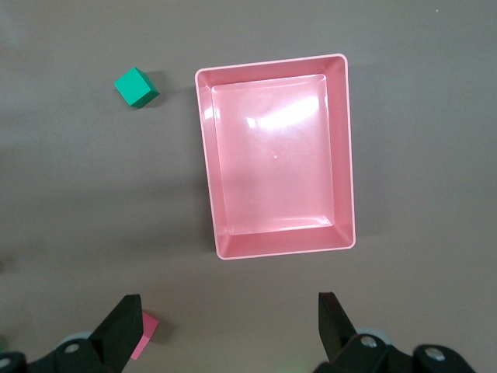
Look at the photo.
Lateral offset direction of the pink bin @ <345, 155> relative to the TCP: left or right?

Right.

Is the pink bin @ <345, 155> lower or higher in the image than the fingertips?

Higher.

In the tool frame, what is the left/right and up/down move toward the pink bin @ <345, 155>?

Right: 6.9 in / up: 2.9 in.

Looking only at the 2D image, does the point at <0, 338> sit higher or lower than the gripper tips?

Lower.

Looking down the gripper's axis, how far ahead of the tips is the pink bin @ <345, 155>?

About 13.9 in.

